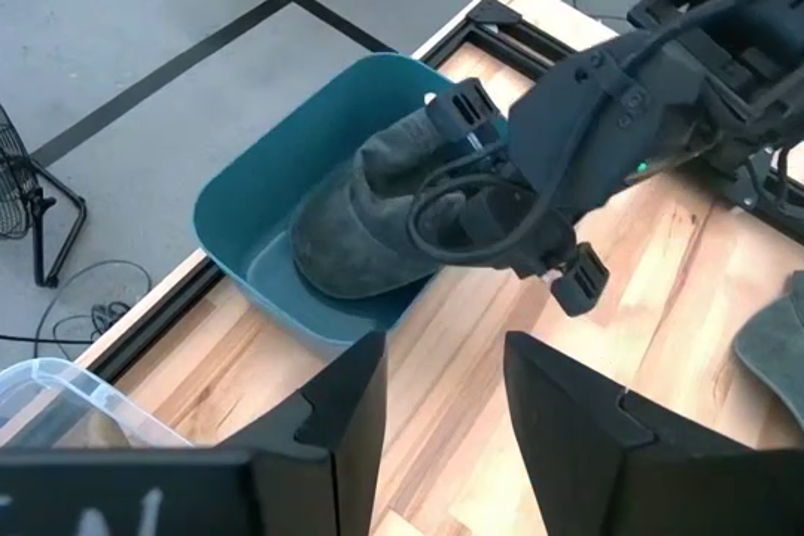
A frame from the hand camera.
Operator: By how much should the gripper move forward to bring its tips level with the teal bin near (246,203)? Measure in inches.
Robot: 12.6 in
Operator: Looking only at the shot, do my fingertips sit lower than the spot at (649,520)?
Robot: No
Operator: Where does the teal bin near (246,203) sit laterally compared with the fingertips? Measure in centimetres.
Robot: Left 15.0 cm
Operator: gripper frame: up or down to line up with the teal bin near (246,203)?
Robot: Down
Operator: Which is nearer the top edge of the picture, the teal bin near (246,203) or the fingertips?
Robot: The teal bin near (246,203)
